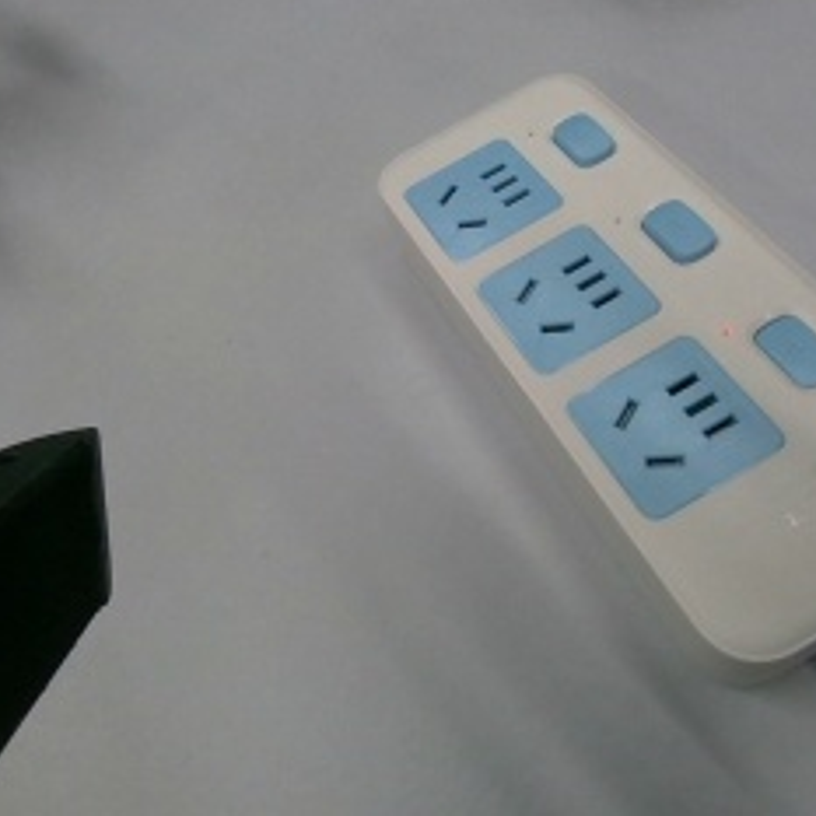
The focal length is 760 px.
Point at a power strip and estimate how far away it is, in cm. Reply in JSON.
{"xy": [709, 386], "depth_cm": 16.6}
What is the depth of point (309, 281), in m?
0.251
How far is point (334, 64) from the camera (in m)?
0.304
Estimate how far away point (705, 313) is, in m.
0.175
